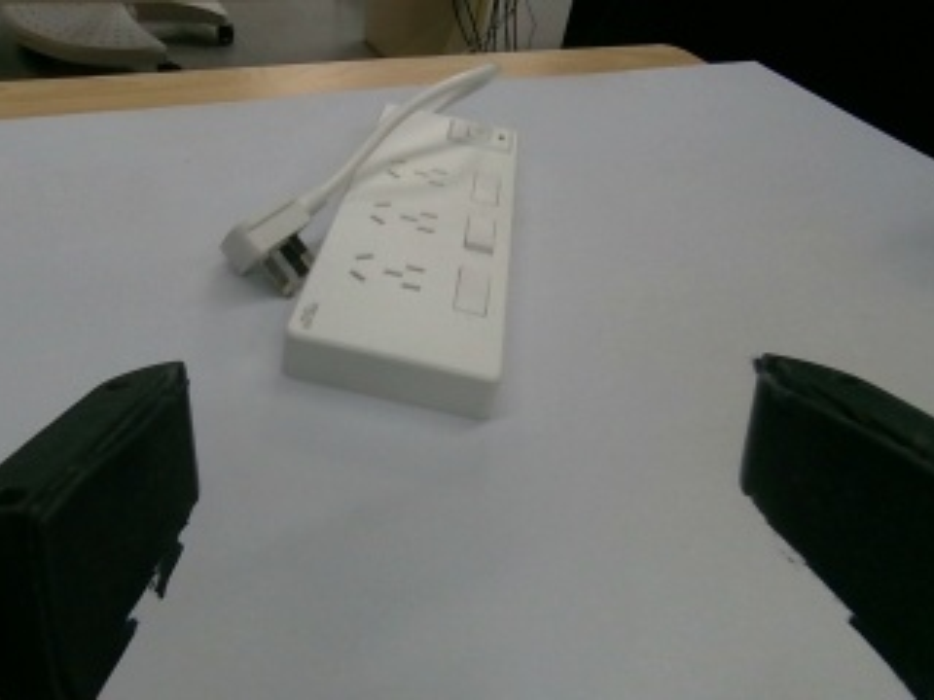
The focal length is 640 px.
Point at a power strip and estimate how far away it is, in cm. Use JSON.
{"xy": [395, 328], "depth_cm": 25.4}
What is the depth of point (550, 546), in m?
0.223
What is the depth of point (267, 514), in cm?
21.6
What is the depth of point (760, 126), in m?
0.523
